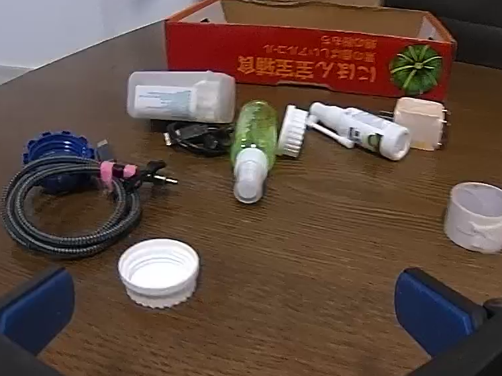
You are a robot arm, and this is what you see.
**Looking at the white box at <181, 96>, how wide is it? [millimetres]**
Roughly 41 mm

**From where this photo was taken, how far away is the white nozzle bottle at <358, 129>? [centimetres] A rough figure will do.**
Roughly 40 cm

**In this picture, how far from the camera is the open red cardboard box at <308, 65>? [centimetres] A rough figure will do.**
Roughly 54 cm

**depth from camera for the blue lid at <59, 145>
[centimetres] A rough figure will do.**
Roughly 36 cm

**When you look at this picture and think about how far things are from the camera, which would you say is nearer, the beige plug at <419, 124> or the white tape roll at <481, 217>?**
The white tape roll

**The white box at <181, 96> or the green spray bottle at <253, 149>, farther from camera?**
The white box

